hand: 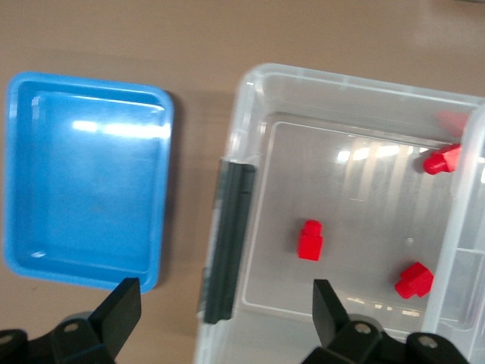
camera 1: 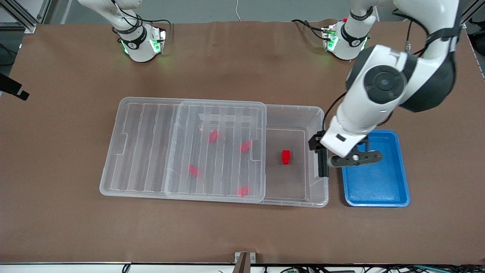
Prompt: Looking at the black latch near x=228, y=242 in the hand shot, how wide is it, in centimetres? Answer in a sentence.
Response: It measures about 3.6 cm.

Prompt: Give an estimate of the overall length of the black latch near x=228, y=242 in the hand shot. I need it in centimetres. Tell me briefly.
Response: 17.6 cm end to end.

